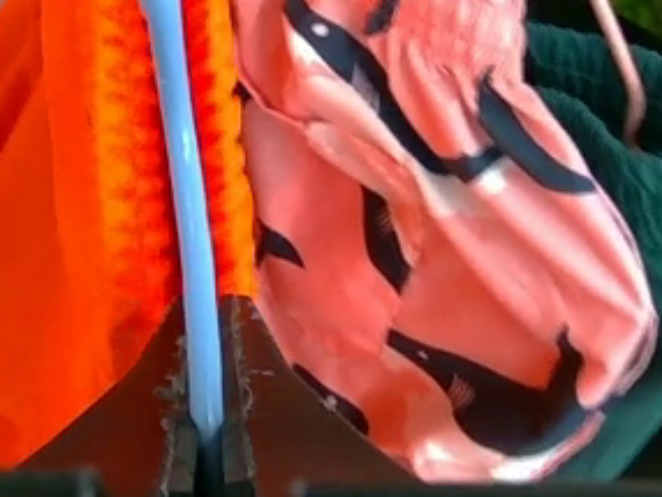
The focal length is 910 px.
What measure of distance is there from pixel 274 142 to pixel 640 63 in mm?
133

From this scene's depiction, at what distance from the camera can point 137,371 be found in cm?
10.3

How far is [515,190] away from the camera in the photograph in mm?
263

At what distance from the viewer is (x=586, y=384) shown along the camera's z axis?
284mm

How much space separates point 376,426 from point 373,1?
0.587 ft

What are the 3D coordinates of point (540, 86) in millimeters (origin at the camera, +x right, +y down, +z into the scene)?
(67, -54, 299)

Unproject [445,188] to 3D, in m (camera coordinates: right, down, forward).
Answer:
(0.034, -0.019, 0.280)

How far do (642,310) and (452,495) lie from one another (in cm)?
24.4

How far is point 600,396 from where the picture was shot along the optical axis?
287 mm

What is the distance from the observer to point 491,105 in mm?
255

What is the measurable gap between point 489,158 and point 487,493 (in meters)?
0.234

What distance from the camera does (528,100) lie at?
253 mm

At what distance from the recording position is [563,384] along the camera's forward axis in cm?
29.3

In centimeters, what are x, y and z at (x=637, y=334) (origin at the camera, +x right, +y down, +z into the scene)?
(8.6, 2.4, 26.8)

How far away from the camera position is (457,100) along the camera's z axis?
25.9cm

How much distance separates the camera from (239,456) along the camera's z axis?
80 millimetres
